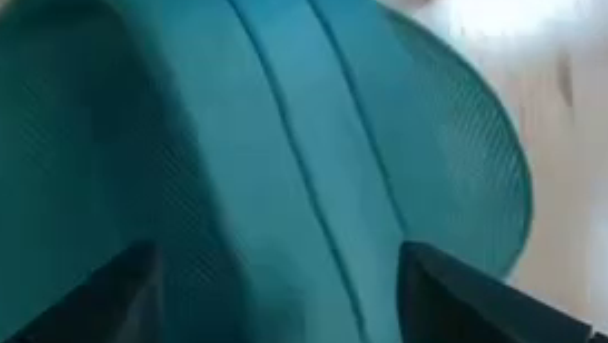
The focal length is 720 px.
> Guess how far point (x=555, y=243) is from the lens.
26 cm
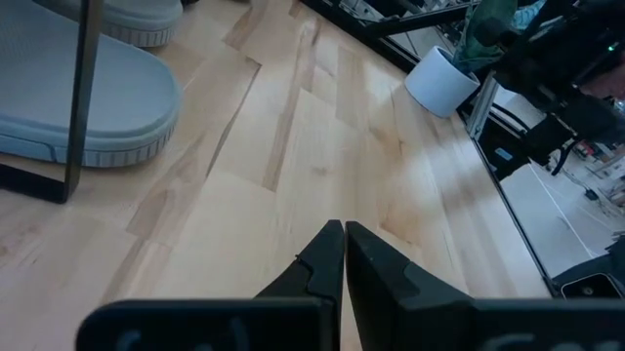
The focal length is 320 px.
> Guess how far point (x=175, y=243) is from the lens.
15 cm
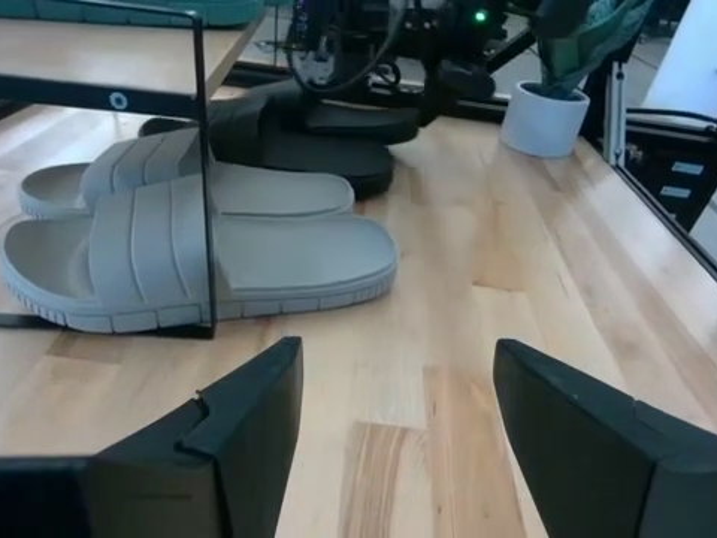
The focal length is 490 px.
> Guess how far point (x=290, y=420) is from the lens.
9 cm
